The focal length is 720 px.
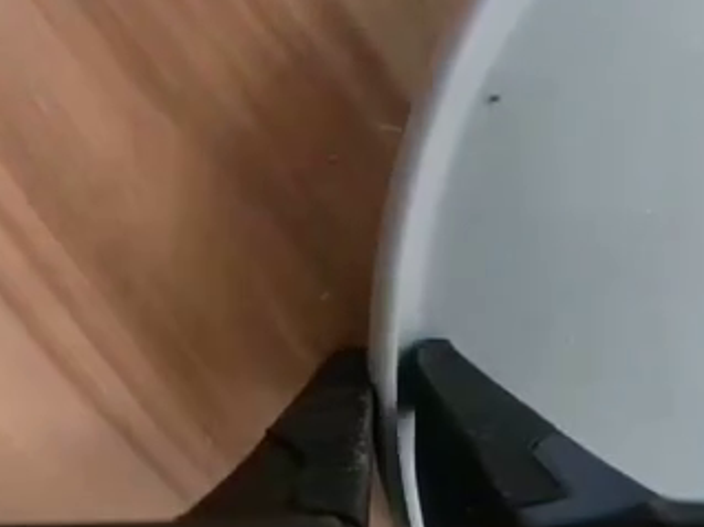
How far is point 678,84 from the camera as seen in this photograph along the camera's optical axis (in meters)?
0.10

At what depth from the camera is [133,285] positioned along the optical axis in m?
0.10

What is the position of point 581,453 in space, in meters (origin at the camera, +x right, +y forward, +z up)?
(0.023, 0.072, -0.019)

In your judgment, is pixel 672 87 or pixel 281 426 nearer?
pixel 281 426

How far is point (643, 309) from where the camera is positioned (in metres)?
0.11

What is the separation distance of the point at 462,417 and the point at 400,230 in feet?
0.10

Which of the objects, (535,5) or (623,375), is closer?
(535,5)

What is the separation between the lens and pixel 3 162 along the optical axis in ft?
0.29

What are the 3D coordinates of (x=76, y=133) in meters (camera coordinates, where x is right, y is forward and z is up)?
(-0.035, 0.090, 0.017)

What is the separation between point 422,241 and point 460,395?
2.4cm

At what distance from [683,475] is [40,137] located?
0.11 meters

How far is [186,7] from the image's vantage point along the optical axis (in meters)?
0.09

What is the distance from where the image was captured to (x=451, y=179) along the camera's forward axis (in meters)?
0.10

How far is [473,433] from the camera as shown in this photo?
0.07 m

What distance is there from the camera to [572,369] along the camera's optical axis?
112mm

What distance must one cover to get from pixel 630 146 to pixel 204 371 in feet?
0.23

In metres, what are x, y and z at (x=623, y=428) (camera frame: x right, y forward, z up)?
(0.043, 0.117, -0.027)

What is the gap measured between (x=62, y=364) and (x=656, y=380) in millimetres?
90

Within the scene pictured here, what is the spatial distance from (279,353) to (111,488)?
3.2 centimetres

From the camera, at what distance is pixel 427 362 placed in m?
0.10

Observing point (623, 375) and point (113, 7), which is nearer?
point (113, 7)
